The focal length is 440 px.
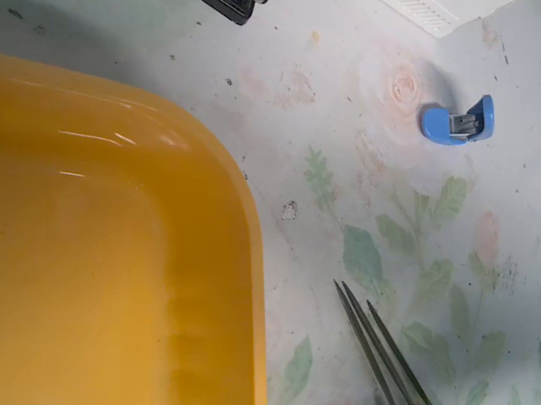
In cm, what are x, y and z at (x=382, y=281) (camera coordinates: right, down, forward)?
(8.0, 5.3, 30.2)

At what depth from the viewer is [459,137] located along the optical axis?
1.156ft

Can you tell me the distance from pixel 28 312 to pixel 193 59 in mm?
130

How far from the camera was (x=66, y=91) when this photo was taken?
145 mm

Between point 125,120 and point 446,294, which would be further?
point 446,294

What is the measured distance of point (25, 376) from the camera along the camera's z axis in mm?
186

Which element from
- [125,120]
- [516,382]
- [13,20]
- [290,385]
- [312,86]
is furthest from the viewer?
[516,382]

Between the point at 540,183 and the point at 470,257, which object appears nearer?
the point at 470,257

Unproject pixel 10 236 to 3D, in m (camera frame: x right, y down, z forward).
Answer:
(-0.097, 0.013, 0.188)

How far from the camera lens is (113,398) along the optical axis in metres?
0.202

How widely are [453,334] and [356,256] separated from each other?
0.126 m

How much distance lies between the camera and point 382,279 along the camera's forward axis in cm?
30.2

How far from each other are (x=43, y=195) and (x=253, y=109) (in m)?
0.110

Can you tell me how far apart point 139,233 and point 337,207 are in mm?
124

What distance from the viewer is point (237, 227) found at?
0.582ft

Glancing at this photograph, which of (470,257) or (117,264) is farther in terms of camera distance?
(470,257)

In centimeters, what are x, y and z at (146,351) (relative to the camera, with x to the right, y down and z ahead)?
(-5.4, 6.4, 21.0)

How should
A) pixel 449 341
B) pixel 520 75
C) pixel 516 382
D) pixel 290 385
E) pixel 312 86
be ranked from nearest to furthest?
1. pixel 290 385
2. pixel 312 86
3. pixel 449 341
4. pixel 516 382
5. pixel 520 75

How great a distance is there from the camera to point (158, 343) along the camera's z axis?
0.214 meters

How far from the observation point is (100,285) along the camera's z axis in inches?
8.00

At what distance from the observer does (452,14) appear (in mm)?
327

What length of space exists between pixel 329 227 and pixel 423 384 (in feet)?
0.466

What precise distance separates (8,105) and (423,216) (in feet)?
0.887
